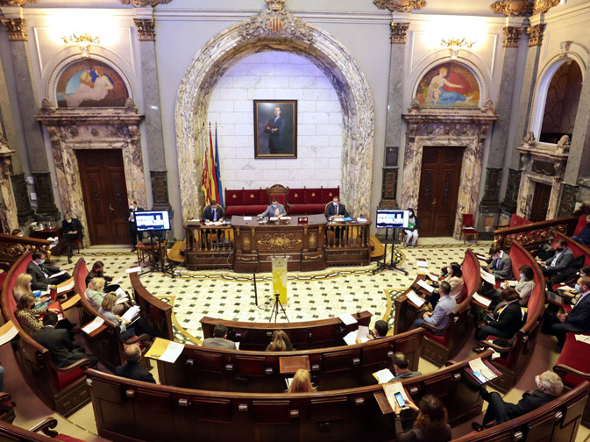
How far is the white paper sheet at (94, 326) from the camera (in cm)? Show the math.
Edges: (84, 332), (102, 318)
Actual size: about 30.5 cm
Size in pixels = sqrt((102 - 84)^2 + (332 - 318)^2) = 23 px
Focal length: about 390 px
Depth = focal length * actual size / size in pixels = 390 * 30.5 / 23 = 517.2 cm
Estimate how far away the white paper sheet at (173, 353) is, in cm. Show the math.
Edges: (178, 342), (165, 362)
Actual size: about 26.7 cm
Size in pixels = sqrt((178 - 165)^2 + (362 - 342)^2) = 24 px
Depth = focal length * actual size / size in pixels = 390 * 26.7 / 24 = 433.9 cm
